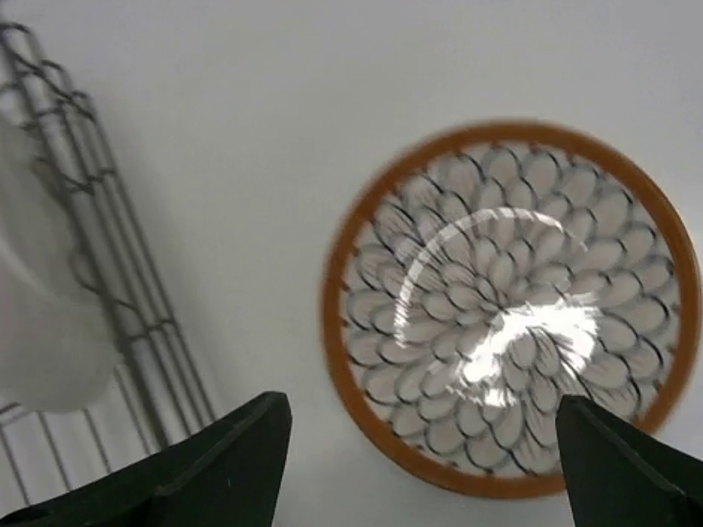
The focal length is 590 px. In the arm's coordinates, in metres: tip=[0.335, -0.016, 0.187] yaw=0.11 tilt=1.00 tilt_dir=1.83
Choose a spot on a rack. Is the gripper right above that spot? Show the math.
Rack: at (11, 457)
Where the gripper would land: (496, 402)
Error right in the picture: about -0.325 m
Error up in the picture: about -0.038 m
Picture right, in the arm's axes = (cos(yaw), sin(yaw)) = (cos(0.11), sin(0.11)) = (0.994, 0.110)
Picture up, in the arm's axes = (-sin(yaw), cos(yaw)) = (-0.110, 0.994)
Move = error right * picture right + error up * picture up = -0.325 * (0.994, 0.110) + (-0.038) * (-0.110, 0.994) = (-0.319, -0.074) m
New position = tip + move = (0.335, -0.016) + (-0.319, -0.074) = (0.016, -0.090) m
Length of the move = sqrt((-0.319)^2 + (-0.074)^2) = 0.327 m
Lined up (within 0.02 m)? 0.327 >= 0.02, so no
